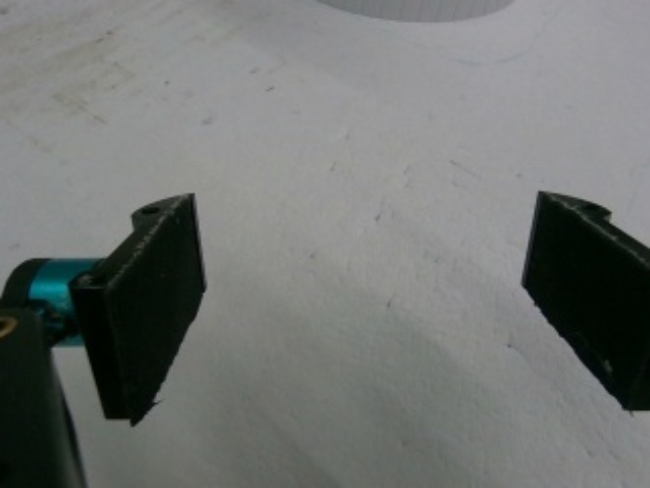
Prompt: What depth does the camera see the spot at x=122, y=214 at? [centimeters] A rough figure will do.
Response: 15 centimetres.

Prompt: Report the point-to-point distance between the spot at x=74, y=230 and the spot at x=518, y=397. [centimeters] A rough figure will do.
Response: 14 centimetres.

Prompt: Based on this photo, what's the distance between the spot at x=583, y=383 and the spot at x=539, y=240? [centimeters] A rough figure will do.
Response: 5 centimetres.

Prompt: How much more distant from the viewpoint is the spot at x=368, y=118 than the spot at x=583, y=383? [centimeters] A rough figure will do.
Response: 6 centimetres.

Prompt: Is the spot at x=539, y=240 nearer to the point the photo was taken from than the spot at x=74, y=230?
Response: Yes.

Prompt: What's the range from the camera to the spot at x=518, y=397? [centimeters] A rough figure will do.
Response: 12 centimetres.

